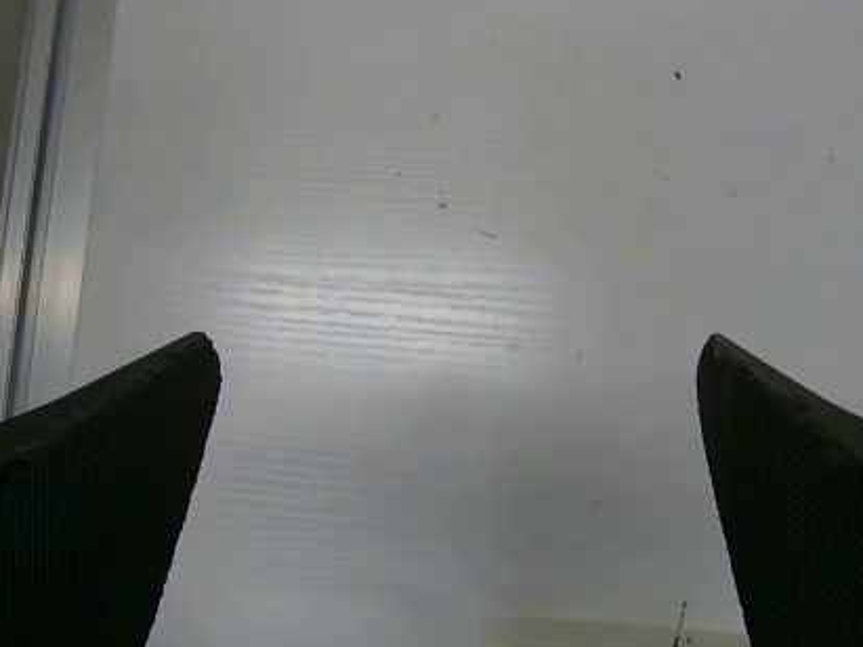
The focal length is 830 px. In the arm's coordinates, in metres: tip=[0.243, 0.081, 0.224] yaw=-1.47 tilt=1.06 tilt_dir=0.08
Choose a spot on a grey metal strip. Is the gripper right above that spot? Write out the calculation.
Grey metal strip: pixel (55, 164)
Spot straight below the gripper: (451, 381)
Error right in the image: about -0.177 m
Error up in the image: about 0.092 m
Image right, in the arm's axes = (cos(yaw), sin(yaw)) = (cos(-1.47), sin(-1.47)) = (0.101, -0.995)
Image up, in the arm's axes = (-sin(yaw), cos(yaw)) = (0.995, 0.101)
Move = error right * image right + error up * image up = -0.177 * (0.101, -0.995) + 0.092 * (0.995, 0.101) = (0.074, 0.185) m
New position = tip + move = (0.243, 0.081) + (0.074, 0.185) = (0.317, 0.266) m
Length of the move = sqrt(0.074^2 + 0.185^2) = 0.199 m
Lined up (within 0.02 m)? 0.199 >= 0.02, so no
